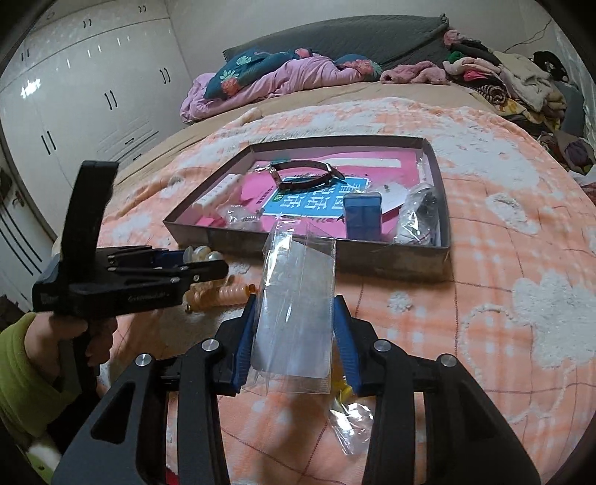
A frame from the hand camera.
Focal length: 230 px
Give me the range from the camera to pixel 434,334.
around 12.9cm
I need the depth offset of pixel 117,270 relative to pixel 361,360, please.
around 5.8cm
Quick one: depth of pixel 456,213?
around 19.5cm
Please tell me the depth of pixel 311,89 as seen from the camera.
around 122.8cm
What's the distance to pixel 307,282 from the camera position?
around 10.9cm
